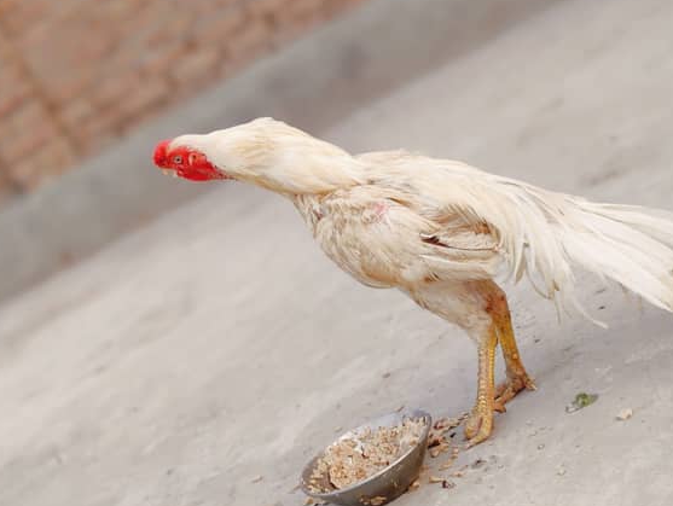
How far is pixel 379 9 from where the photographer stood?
9.06 m

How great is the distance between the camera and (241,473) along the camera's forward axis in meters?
4.32

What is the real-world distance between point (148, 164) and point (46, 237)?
0.93 meters

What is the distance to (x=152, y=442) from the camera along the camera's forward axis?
197 inches

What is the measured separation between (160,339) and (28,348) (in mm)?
1353

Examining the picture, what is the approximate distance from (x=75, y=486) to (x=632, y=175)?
111 inches

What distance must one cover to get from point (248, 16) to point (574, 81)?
2.89 meters

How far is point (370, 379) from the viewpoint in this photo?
4507mm

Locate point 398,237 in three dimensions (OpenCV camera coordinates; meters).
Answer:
(0.18, -0.05, 3.44)

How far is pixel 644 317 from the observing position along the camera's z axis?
3861 millimetres

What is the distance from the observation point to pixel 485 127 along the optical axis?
7166mm

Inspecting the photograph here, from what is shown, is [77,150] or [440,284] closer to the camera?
[440,284]

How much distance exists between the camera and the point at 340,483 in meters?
3.68

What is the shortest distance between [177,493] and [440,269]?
5.17ft

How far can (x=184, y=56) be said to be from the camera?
892 cm

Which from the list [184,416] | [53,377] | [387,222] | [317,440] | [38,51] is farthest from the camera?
[38,51]

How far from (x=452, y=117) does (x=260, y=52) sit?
80.7 inches

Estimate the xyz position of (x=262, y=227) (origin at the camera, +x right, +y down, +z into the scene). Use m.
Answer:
(-0.46, -0.16, 7.30)

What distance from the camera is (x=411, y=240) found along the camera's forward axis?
3.45 metres

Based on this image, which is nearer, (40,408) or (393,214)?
(393,214)

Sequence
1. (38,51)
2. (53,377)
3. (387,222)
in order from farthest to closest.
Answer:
(38,51), (53,377), (387,222)

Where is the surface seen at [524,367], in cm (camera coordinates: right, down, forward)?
(63, 39, 394)

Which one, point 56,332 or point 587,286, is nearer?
point 587,286
